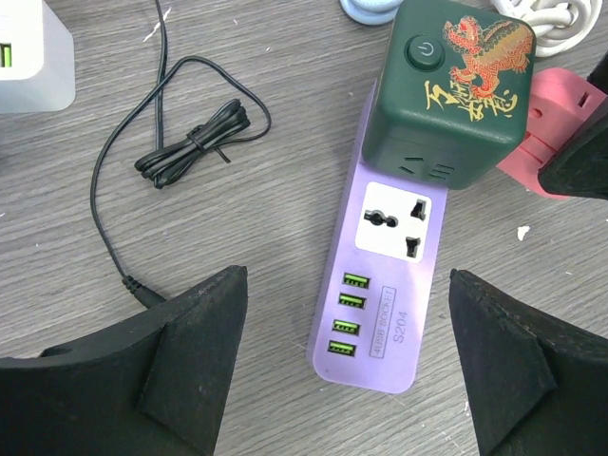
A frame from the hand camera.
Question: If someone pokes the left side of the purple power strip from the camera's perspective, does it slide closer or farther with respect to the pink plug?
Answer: closer

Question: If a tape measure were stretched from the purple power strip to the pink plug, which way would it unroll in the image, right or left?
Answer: right

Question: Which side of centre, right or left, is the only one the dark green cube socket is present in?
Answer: right

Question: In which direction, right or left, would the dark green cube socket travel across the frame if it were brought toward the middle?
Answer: left

